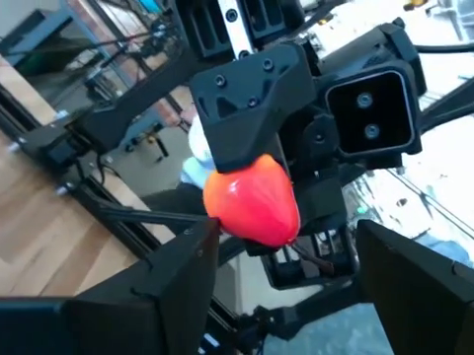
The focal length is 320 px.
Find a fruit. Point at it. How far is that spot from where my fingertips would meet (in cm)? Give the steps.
Where the fingertips would meet: at (286, 236), depth: about 11.0 cm
Fruit: at (253, 201), depth: about 10.5 cm
Forward = object depth - fingertip depth = 10.5 - 11.0 = -0.5 cm
Right of the fingertips: about -1.1 cm
Down from the fingertips: about -1.2 cm
Distance = sqrt(forward^2 + right^2 + down^2) = sqrt((-0.5)^2 + (-1.1)^2 + (-1.2)^2) = 1.7 cm
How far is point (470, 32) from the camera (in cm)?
204.8
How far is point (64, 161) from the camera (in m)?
0.589
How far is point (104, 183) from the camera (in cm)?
69.0
